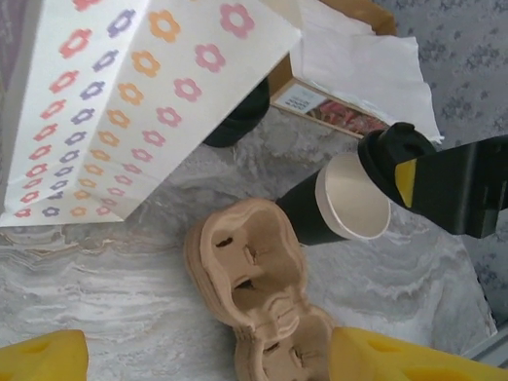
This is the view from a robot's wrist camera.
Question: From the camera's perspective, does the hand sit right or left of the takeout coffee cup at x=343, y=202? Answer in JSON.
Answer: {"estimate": "left"}

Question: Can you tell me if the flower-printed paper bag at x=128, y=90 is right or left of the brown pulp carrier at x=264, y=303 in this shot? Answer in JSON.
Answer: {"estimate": "left"}

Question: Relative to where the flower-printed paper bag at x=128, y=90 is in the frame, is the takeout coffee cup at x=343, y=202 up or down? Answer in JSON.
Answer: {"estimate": "down"}

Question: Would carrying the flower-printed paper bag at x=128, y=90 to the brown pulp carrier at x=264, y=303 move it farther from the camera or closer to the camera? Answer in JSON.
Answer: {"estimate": "farther"}

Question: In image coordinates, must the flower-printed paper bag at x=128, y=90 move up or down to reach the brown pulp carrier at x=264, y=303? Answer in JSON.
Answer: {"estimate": "down"}

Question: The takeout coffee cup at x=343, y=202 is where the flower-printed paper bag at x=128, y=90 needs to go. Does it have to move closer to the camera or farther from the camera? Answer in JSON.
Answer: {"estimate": "farther"}

